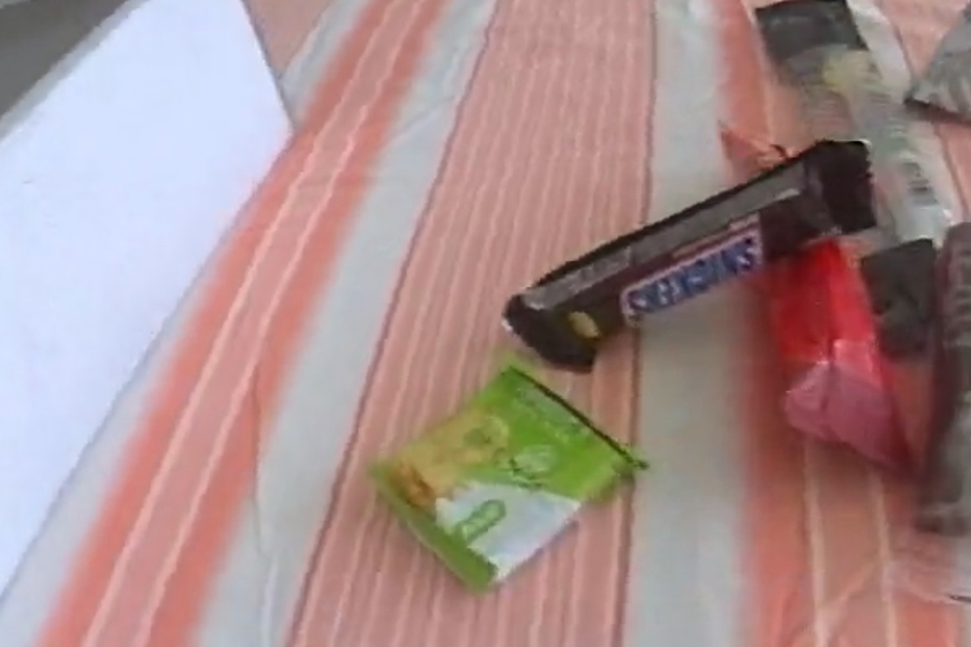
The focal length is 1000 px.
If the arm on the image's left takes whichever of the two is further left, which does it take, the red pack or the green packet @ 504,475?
the green packet
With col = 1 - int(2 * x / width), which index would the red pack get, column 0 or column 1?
column 0
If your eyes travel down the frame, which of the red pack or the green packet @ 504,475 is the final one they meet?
the green packet
